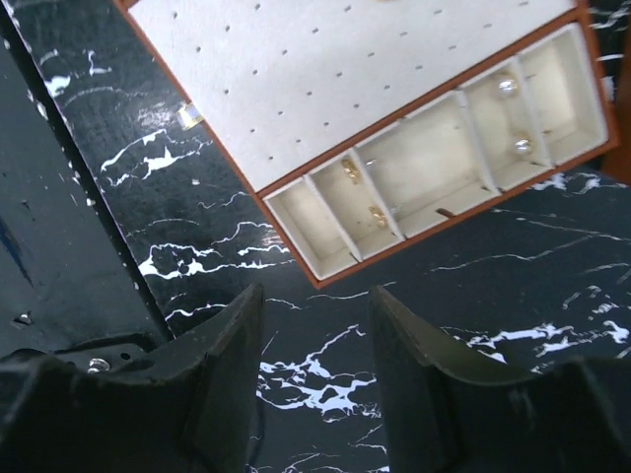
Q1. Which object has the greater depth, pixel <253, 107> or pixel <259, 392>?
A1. pixel <259, 392>

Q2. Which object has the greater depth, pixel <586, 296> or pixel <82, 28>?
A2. pixel <586, 296>

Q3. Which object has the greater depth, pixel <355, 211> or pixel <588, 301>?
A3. pixel <588, 301>

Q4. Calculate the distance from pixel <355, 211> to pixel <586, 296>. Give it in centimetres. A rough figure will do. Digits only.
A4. 16

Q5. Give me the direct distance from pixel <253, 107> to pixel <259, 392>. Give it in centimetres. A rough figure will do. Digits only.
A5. 20

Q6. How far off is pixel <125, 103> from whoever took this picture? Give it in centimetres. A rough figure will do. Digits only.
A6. 19

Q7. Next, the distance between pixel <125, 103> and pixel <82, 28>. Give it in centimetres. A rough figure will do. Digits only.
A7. 3

